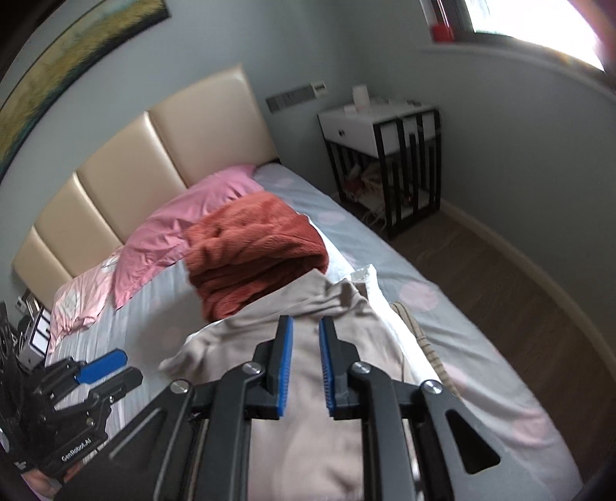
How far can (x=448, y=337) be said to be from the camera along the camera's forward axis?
12.38 inches

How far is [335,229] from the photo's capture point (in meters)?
0.596

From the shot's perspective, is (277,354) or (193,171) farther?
(193,171)

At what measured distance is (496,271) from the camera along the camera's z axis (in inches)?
30.37

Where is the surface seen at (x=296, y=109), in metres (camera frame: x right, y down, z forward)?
(-0.040, -0.729, 0.986)

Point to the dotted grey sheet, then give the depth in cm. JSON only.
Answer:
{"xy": [389, 250], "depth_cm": 49.8}

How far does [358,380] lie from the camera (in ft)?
0.236

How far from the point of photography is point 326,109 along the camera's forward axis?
40.63 inches

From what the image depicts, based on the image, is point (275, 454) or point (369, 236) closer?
point (275, 454)

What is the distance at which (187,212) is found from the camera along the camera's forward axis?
746 mm

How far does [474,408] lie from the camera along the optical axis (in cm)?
21.7

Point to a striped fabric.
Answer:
(421,339)

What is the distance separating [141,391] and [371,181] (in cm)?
122.6

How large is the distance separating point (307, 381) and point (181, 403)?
0.131 meters

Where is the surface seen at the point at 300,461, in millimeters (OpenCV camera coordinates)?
(-3, 139, 119)

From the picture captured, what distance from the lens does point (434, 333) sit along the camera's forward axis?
0.327 metres

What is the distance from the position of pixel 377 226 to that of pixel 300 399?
1080 mm

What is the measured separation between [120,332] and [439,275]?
49.37 inches

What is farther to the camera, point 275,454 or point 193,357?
point 193,357
